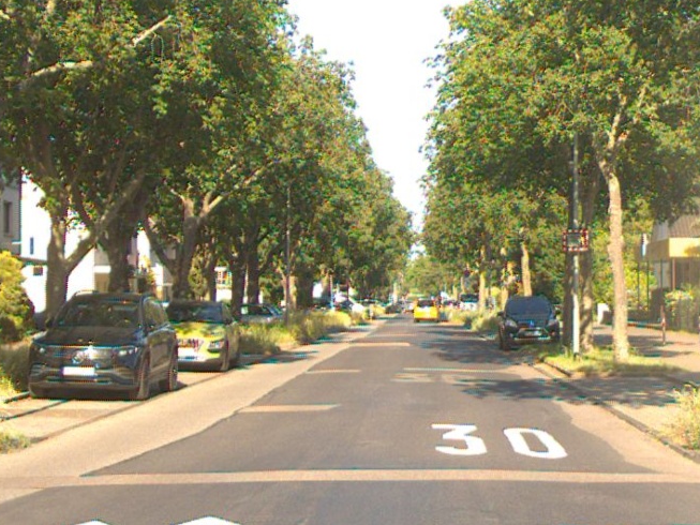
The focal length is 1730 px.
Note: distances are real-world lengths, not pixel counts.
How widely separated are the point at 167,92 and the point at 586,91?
9.44 meters

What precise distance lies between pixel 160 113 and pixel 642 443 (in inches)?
700

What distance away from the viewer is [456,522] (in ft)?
37.8

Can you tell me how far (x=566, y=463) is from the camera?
52.8 feet

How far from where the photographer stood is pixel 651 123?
136ft

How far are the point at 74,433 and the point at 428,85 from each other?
25.6 metres

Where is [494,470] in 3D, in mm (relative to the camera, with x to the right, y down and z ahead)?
(1279, 1751, 15205)

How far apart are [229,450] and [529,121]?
21.5 meters

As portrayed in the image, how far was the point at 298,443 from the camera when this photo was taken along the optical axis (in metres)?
18.3

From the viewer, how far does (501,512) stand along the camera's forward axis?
11973mm

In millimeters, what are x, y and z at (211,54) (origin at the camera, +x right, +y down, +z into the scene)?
(-2698, -3914, 34361)

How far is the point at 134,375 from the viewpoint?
27718mm

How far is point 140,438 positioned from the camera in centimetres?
1984

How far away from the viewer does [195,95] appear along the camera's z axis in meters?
34.7

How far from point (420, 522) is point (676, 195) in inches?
1667

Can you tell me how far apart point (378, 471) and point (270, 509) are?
3010 millimetres

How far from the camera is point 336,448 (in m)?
17.6

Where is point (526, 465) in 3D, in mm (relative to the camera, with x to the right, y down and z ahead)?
(1632, 1787, 15902)

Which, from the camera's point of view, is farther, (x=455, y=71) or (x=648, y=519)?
(x=455, y=71)
